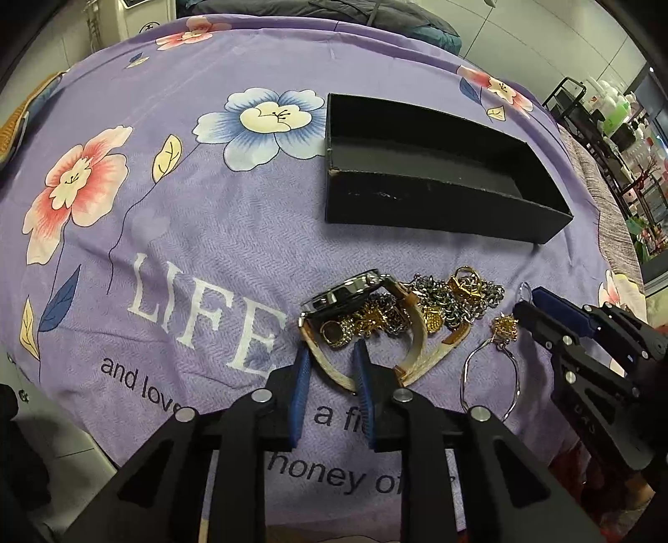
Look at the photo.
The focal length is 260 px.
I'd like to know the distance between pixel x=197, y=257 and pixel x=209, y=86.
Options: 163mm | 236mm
236mm
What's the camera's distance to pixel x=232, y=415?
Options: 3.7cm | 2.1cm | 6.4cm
6.4cm
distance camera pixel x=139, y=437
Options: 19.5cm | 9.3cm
9.3cm
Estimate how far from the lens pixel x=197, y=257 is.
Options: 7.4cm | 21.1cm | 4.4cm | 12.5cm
12.5cm
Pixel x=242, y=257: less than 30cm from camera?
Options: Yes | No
Yes
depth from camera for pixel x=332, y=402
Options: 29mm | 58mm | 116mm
116mm
